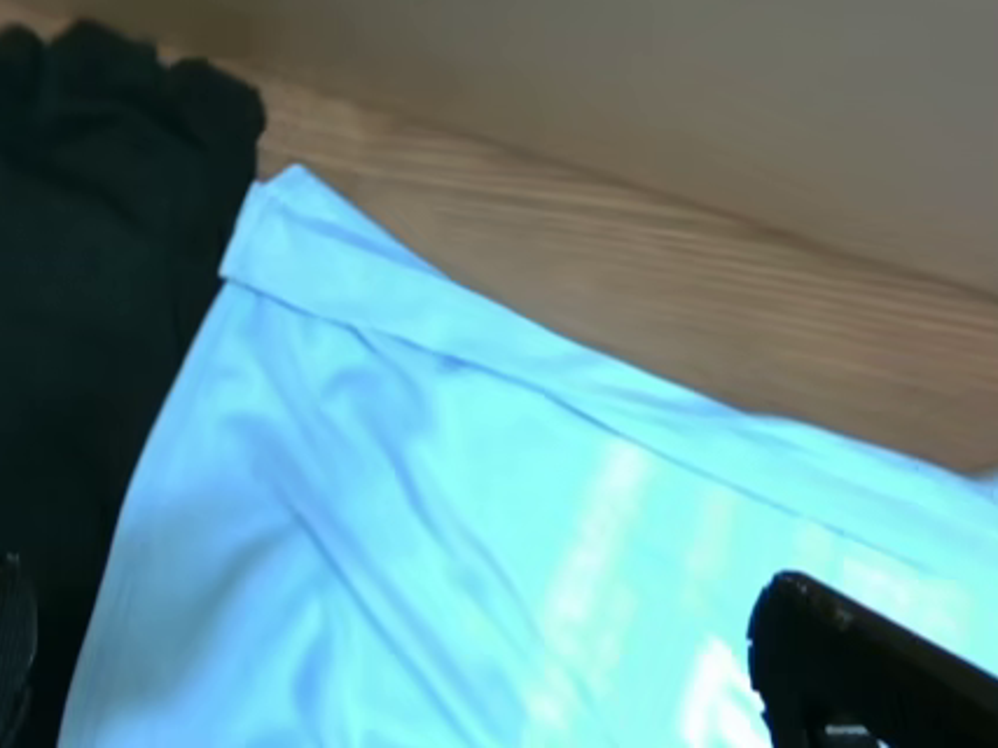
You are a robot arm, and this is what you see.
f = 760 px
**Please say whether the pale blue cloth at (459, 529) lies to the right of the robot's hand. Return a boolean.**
true

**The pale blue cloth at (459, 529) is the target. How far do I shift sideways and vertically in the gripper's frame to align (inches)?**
right by 1.3, down by 8.1

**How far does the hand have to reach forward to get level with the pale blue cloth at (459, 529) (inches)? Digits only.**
9.9

